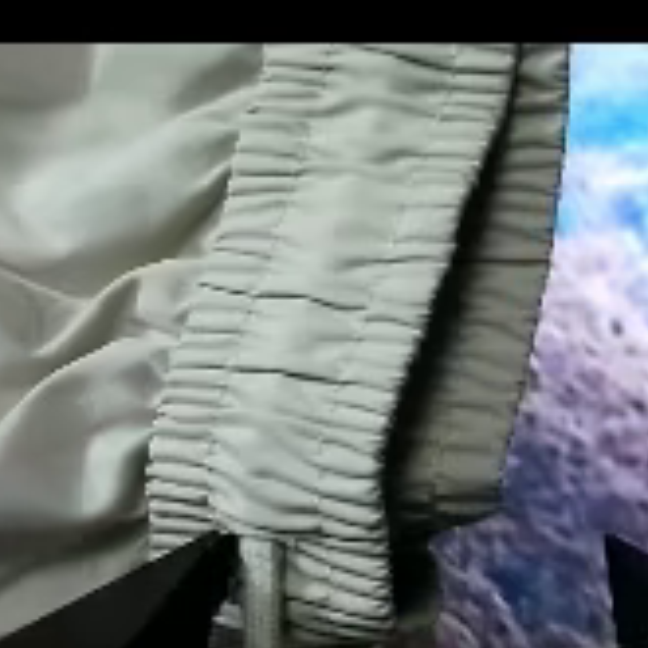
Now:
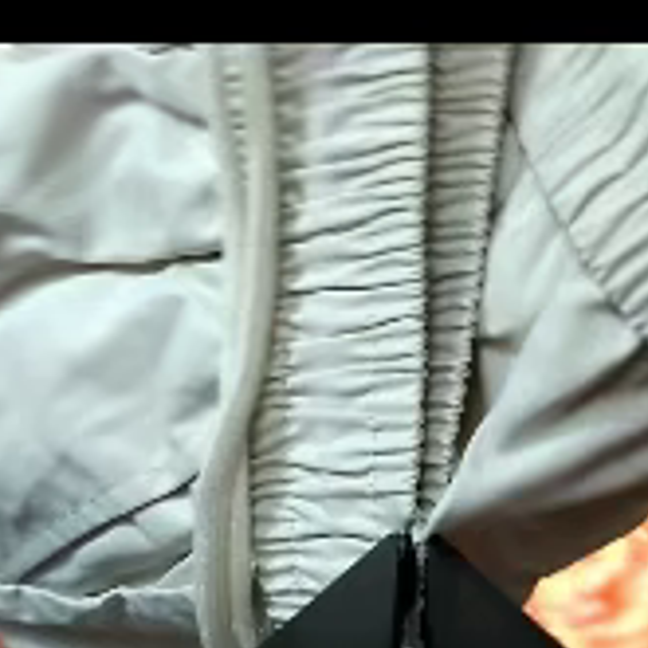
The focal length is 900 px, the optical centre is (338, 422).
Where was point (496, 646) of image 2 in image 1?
on the gripper
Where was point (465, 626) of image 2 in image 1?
on the gripper
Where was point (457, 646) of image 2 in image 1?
on the gripper
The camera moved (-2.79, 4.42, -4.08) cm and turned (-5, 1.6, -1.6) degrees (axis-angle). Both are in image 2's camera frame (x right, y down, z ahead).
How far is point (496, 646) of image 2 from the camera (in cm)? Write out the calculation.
Same point in image 1: it moves with the camera, so can't triangulate
Estimated depth ≈ 11.7 cm
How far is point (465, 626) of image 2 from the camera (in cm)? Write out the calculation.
Same point in image 1: it moves with the camera, so can't triangulate
Estimated depth ≈ 12.4 cm
